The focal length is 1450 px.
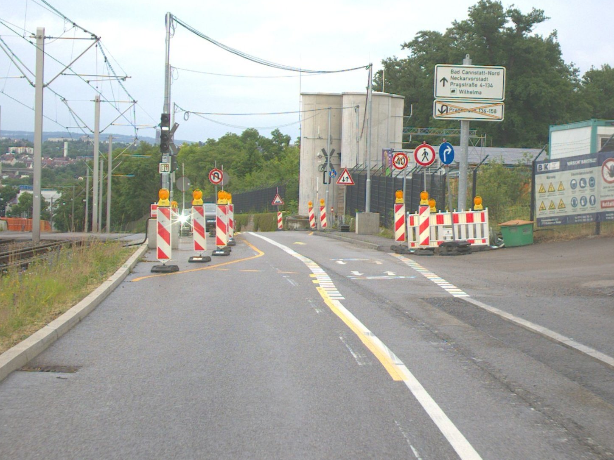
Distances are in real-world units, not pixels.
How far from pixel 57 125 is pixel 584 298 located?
1261 inches

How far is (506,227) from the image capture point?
41155 mm

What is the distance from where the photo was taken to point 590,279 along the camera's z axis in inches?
1062

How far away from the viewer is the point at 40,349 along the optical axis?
1362 cm

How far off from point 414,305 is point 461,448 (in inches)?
468

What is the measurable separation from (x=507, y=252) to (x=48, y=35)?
20.3 meters

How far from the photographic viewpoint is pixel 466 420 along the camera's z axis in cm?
1037

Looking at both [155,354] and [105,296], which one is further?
[105,296]

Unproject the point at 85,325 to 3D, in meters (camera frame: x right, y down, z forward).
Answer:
(-2.55, 1.09, 16.76)

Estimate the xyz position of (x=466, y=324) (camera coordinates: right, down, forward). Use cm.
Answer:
(197, 117, 1799)

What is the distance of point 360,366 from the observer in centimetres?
1364

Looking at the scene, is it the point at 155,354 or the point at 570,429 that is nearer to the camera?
the point at 570,429

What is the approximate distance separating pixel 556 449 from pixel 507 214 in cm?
3692

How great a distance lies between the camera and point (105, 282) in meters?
23.6

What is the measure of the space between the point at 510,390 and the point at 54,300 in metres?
8.83

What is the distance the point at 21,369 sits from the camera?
12.3m

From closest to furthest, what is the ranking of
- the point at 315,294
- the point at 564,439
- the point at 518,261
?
the point at 564,439 → the point at 315,294 → the point at 518,261

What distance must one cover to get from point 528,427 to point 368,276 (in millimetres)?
18714

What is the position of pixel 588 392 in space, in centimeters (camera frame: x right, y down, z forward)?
(229, 131, 1180)

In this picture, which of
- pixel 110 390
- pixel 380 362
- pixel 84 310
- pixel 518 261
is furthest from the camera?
pixel 518 261

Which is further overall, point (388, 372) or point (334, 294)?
point (334, 294)

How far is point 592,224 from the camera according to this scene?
36935 millimetres

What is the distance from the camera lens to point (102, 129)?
7919 centimetres
